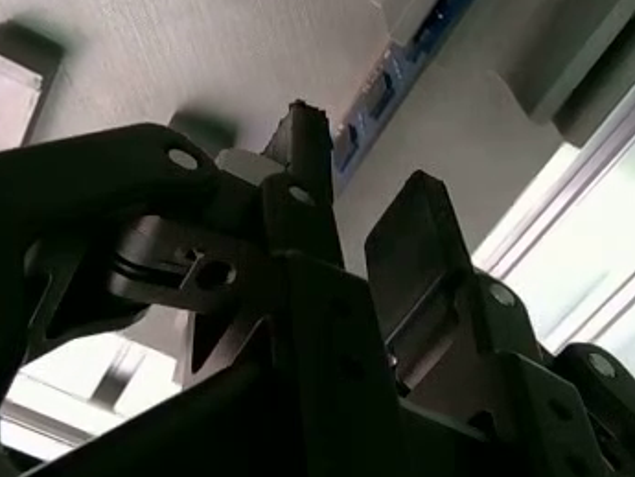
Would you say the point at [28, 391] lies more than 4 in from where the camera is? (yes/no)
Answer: Yes
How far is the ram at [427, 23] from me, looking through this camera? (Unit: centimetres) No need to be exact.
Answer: 15 cm
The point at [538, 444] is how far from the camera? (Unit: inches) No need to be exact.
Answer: 3 in
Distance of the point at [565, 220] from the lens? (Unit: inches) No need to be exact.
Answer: 8 in
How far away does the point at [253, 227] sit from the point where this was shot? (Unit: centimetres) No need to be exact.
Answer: 11 cm
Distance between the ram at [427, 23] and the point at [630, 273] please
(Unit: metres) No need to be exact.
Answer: 0.11 m
